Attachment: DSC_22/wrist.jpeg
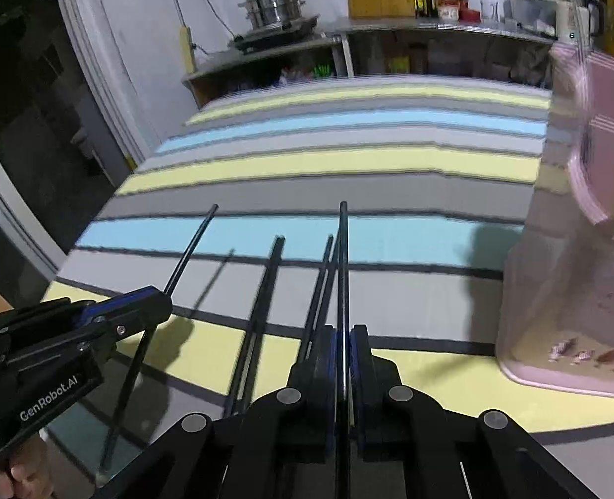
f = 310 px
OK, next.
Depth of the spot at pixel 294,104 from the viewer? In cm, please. Roughly 44.3 centimetres from the viewpoint.
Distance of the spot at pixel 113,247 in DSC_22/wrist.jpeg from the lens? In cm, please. Roughly 30.6 centimetres.
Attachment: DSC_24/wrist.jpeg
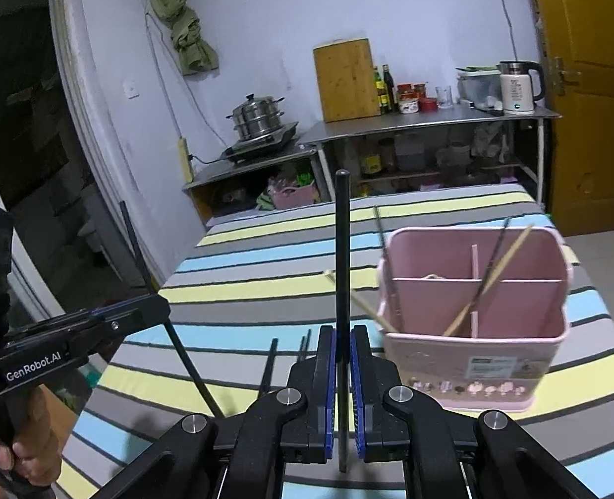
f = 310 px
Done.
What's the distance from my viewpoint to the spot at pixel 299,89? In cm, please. 157.4 centimetres, roughly.
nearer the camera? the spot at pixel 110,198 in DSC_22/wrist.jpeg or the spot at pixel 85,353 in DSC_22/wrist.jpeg It's the spot at pixel 85,353 in DSC_22/wrist.jpeg.
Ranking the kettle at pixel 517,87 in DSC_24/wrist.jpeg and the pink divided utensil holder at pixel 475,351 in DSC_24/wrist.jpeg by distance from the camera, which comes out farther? The kettle is the more distant one.
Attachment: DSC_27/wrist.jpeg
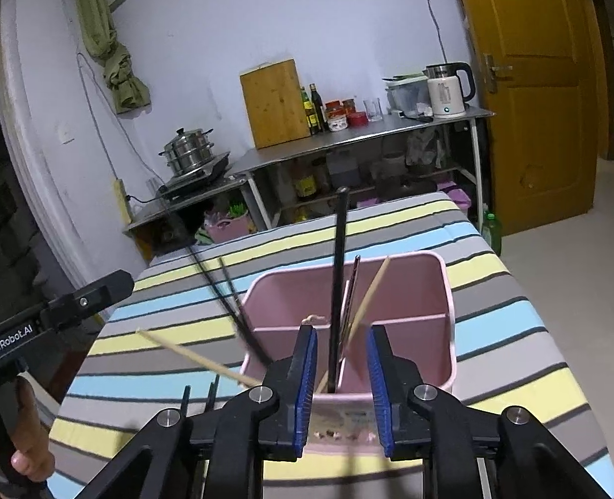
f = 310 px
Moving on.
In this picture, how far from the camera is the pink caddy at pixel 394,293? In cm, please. The depth is 22.4 centimetres.
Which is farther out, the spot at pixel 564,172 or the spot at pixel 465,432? The more distant is the spot at pixel 564,172.
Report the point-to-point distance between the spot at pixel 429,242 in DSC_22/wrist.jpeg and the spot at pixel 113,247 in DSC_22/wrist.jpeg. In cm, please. Roughly 32.9 centimetres.
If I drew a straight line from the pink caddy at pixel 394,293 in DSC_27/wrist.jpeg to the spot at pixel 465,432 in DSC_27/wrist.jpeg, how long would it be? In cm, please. They're about 17.1 centimetres apart.
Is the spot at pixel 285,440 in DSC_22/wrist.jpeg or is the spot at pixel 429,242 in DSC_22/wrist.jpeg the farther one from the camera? The spot at pixel 429,242 in DSC_22/wrist.jpeg, by depth.
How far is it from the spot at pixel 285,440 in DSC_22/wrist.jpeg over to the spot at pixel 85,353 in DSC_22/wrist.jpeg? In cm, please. 9.4 centimetres
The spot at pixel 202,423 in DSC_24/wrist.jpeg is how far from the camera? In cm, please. Maybe 6.6 centimetres.
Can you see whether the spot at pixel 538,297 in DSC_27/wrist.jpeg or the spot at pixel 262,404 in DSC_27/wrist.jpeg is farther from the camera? That's the spot at pixel 538,297 in DSC_27/wrist.jpeg.
